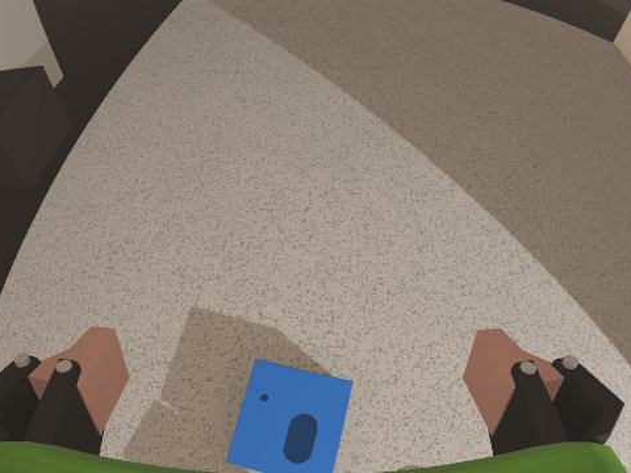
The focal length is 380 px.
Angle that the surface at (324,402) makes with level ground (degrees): 0°
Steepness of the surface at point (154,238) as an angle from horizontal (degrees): 0°
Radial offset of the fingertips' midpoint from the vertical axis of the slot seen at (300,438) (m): 0.02 m
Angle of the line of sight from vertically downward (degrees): 31°
